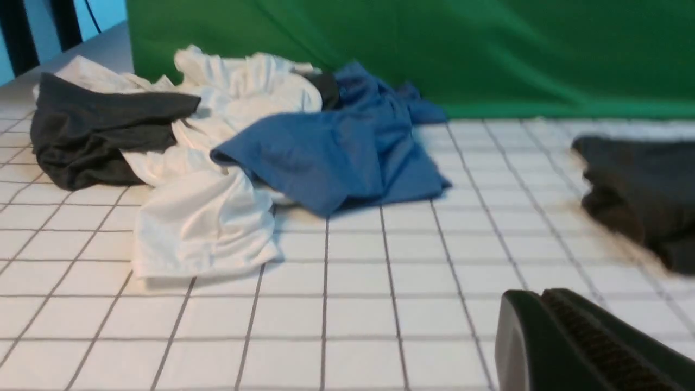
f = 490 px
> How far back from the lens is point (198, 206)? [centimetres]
around 39.8 centimeters
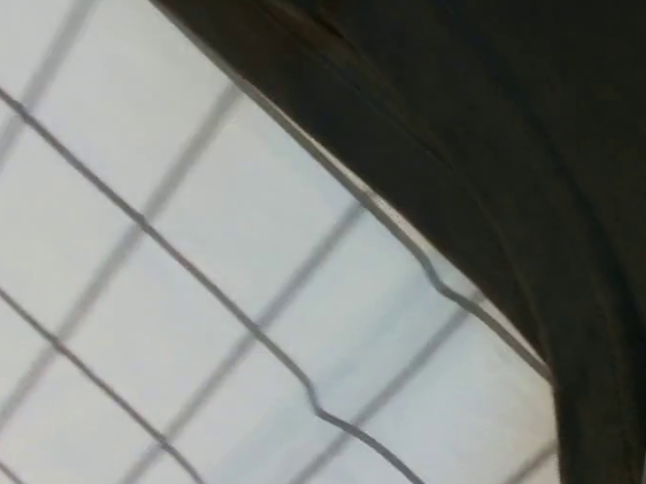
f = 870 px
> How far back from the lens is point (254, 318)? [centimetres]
around 23.8 centimeters
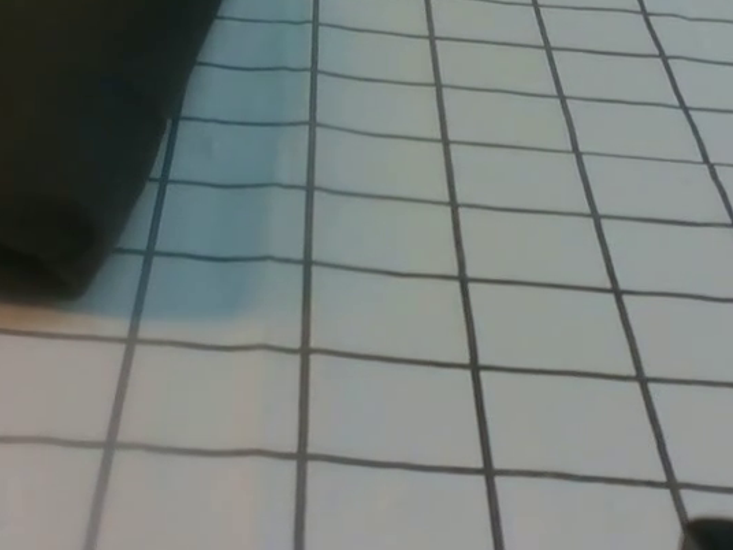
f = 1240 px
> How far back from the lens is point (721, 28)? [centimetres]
around 54.3 centimeters
